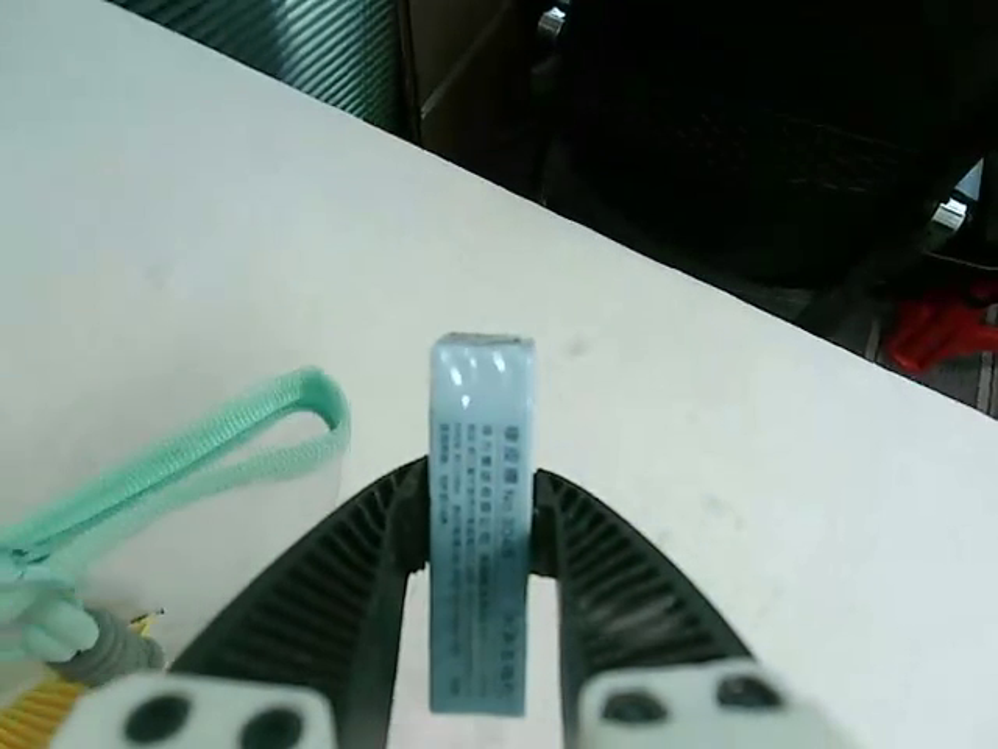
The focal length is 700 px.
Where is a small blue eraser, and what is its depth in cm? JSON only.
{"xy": [479, 373], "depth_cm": 12.4}
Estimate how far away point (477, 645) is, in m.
0.134
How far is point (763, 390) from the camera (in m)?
0.476
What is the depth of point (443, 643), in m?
0.134
